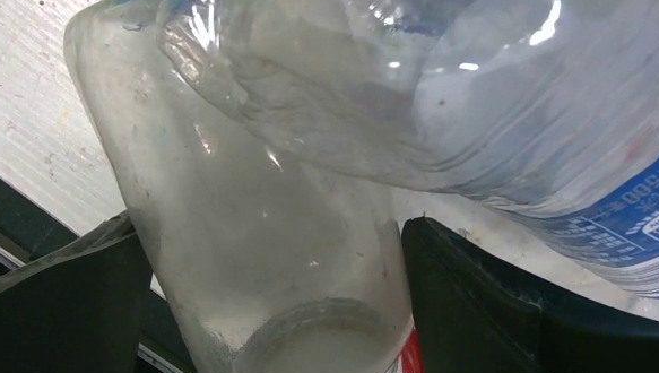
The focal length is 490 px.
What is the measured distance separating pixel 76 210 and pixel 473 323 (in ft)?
0.470

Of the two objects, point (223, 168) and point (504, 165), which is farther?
point (223, 168)

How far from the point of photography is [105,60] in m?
0.107

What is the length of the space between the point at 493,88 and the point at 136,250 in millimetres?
92

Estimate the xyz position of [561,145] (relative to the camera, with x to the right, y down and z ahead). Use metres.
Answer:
(0.038, -0.007, 0.084)

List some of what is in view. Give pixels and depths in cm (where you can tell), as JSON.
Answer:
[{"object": "blue-labelled bottle", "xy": [627, 141], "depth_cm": 8.5}, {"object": "clear bottle", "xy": [266, 277]}]

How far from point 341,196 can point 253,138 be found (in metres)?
0.031

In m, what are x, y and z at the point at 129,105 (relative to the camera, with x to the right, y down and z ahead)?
(-0.047, -0.019, 0.110)

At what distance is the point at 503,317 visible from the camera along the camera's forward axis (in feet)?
0.275

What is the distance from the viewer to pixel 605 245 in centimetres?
10.7

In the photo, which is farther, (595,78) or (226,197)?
(226,197)

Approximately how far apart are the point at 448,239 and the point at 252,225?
49mm

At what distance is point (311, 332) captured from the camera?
147 millimetres

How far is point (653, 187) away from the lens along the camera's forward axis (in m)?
0.093

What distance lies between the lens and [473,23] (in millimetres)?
77

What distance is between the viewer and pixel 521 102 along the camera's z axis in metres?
0.079

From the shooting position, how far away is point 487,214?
0.195 meters

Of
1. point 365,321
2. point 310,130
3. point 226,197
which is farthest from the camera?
point 365,321
